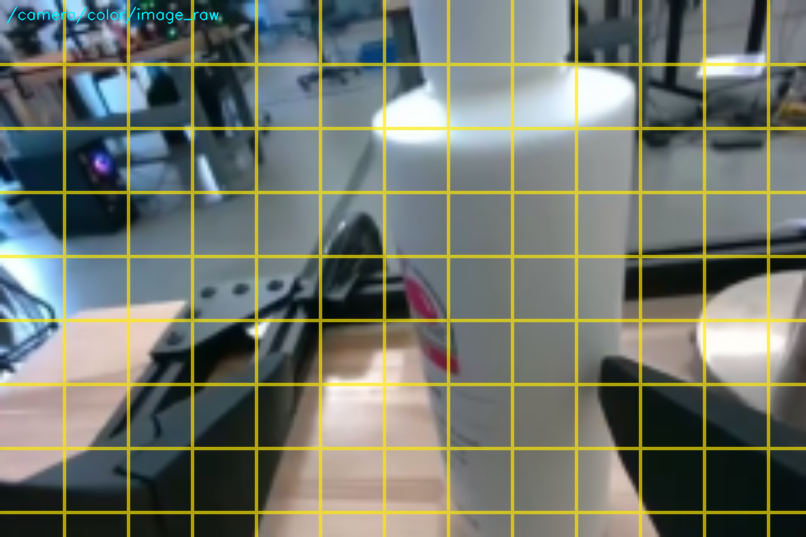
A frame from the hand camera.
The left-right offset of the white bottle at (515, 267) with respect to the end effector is 10 mm right.
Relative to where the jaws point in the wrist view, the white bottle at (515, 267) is 28 mm up.
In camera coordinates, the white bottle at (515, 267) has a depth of 89 mm.
